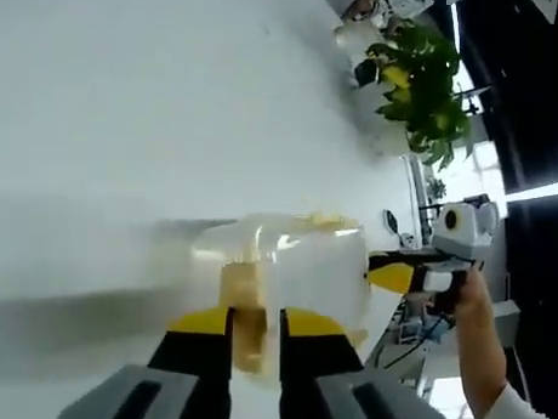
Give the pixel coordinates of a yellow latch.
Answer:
(244, 313)

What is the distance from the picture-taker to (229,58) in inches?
9.64

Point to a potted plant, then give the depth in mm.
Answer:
[414,83], 440 mm

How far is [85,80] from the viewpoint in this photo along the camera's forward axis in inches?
4.69

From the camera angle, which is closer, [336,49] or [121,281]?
[121,281]

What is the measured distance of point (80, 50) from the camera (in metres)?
0.113

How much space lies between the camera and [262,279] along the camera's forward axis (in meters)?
0.118

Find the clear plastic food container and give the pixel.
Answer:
[292,271]

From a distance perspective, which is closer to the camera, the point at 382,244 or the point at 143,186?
the point at 143,186

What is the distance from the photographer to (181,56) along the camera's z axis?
190 millimetres

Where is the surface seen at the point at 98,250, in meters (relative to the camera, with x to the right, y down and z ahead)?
(-0.105, 0.027, 0.123)

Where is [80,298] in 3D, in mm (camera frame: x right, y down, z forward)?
(-111, 54, 108)

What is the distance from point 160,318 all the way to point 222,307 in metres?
0.072

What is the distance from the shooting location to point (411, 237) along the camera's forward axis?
33.39 inches

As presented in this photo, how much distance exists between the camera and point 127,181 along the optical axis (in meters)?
0.145

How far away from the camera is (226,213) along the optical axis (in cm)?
21.2

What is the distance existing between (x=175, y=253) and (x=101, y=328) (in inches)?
2.96

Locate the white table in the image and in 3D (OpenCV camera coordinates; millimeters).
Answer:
(92, 107), at (-121, -65, 125)

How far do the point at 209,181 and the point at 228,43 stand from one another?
175 millimetres

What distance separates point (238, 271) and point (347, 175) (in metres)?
0.385

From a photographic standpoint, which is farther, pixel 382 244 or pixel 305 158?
pixel 382 244
